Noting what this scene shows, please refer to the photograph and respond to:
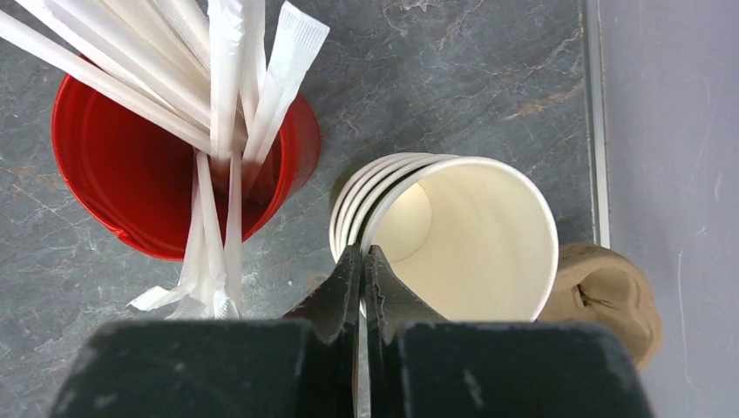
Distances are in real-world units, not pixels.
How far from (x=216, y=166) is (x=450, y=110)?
19.6 centimetres

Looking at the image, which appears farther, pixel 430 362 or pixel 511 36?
pixel 511 36

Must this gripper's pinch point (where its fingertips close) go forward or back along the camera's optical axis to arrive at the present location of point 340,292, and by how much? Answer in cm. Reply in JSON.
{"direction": "back", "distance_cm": 5.5}

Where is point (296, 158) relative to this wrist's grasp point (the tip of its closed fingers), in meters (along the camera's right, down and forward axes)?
(-0.032, -0.041, 0.032)

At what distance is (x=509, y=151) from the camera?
0.33 m

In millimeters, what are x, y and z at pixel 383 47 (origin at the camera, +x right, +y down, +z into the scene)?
(13, -132, 305)

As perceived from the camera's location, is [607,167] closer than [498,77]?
No

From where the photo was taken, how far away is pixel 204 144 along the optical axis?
20.6 centimetres

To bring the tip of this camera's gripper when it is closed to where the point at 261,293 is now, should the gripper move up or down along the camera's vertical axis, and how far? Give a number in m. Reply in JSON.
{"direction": "down", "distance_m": 0.059}

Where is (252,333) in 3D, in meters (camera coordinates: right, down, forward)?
(-0.010, 0.011, 0.034)

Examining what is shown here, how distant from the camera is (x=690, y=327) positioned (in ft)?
1.03

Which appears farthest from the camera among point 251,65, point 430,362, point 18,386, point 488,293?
point 18,386

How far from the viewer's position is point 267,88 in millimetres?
134

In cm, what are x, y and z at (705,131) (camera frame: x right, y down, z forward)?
(24.0, -5.6, 26.6)

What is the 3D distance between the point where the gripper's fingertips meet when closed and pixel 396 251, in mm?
102

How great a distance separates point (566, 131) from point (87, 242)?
0.43 metres

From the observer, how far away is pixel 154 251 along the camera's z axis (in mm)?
184

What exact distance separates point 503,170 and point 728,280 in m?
0.25

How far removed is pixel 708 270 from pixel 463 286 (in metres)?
0.23

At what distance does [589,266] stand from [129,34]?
0.30m

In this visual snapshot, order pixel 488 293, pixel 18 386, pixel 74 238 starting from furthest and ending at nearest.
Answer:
pixel 18 386 > pixel 74 238 > pixel 488 293

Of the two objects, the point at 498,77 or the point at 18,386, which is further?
the point at 18,386

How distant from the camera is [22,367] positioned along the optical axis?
347mm

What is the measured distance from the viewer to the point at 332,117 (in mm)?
314

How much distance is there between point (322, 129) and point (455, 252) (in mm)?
159

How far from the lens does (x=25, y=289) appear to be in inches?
13.08

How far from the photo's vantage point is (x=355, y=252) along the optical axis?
0.13 m
